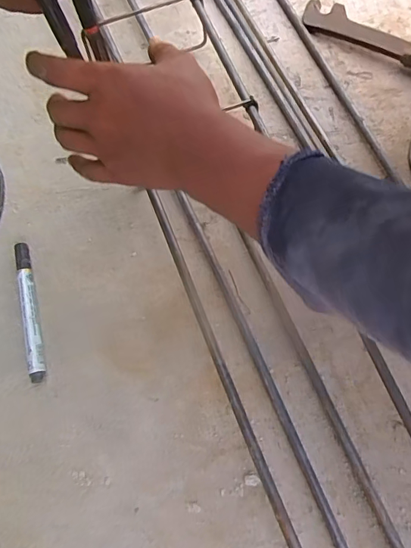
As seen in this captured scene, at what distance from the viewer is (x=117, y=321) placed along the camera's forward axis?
0.432 metres

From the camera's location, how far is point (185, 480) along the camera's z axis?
1.251 ft

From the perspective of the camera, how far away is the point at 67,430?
1.306 feet

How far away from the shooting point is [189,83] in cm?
30.8

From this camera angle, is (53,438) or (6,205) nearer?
(53,438)

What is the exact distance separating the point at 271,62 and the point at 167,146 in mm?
333

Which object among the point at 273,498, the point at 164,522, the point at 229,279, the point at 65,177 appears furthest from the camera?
the point at 65,177

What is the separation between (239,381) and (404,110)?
1.254 feet

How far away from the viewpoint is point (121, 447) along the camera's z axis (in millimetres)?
391

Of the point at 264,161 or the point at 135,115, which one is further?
the point at 135,115

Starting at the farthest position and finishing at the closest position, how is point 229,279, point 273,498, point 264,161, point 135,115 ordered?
1. point 229,279
2. point 273,498
3. point 135,115
4. point 264,161

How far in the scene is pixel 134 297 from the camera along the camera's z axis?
0.441 meters

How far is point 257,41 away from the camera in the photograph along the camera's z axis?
1.830 ft

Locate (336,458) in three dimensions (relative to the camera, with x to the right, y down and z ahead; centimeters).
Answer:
(11.7, 16.6, 38.7)

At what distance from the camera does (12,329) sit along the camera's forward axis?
436 mm

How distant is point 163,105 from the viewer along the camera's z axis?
11.66 inches

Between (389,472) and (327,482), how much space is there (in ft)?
0.182

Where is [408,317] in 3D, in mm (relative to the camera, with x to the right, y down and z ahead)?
(91, 20, 193)

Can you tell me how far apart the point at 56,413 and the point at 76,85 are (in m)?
0.286

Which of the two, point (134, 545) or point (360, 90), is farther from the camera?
point (360, 90)

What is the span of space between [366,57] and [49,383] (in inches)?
21.05

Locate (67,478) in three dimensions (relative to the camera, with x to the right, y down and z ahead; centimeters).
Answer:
(-12.2, 18.1, 38.4)

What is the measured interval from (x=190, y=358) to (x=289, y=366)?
0.094m
